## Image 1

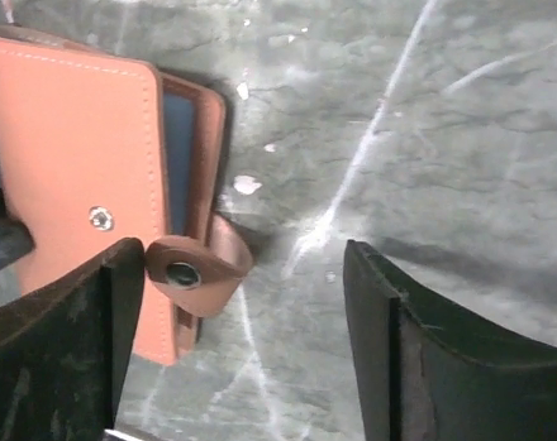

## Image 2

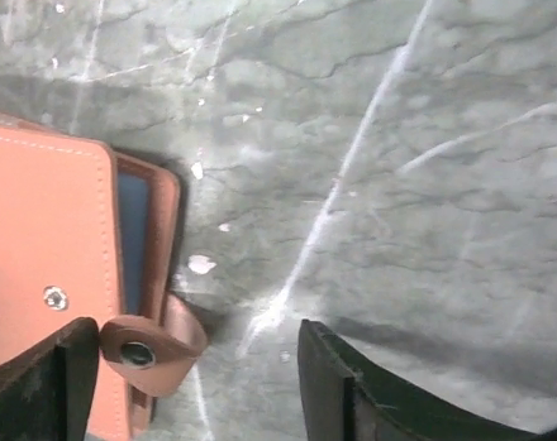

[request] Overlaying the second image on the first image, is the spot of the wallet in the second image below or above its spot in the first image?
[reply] below
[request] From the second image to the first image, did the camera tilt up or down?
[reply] down
